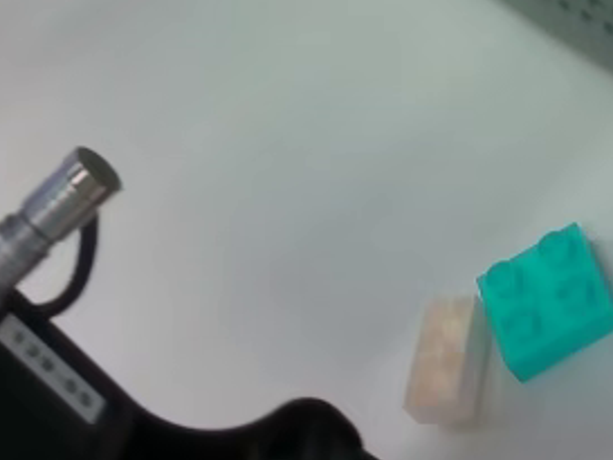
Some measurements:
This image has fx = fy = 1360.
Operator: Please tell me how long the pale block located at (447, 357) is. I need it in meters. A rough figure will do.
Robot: 0.04
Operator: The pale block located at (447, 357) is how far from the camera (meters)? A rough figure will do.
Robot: 0.35
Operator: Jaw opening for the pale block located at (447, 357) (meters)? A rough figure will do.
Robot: 0.02
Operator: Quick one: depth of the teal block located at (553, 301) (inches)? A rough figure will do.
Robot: 14
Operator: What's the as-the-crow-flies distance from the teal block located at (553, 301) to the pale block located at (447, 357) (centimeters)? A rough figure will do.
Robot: 3
